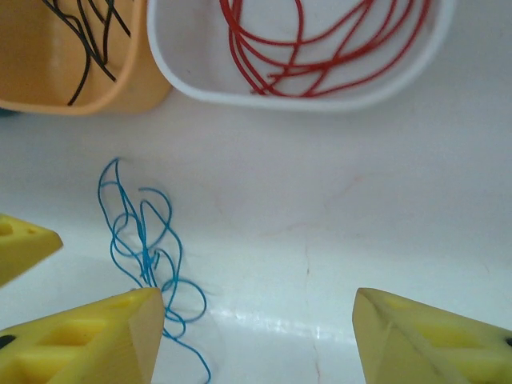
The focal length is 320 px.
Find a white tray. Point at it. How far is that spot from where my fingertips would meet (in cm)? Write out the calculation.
Where the fingertips would meet: pixel (258, 304), depth ~ 9.4 cm
White tray: pixel (304, 100), depth ~ 16.2 cm
Ahead = object depth - fingertip depth = 16.2 - 9.4 = 6.8 cm
Right of the fingertips ~ 2.4 cm
Down from the fingertips ~ -8.1 cm
Straight-line distance = sqrt(ahead**2 + right**2 + down**2) = sqrt(6.8**2 + 2.4**2 + (-8.1)**2) = 10.8 cm
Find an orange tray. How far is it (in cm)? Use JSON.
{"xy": [48, 72], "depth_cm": 28.6}
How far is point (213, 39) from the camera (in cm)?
23.4
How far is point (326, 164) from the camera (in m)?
0.222
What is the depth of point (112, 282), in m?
0.293
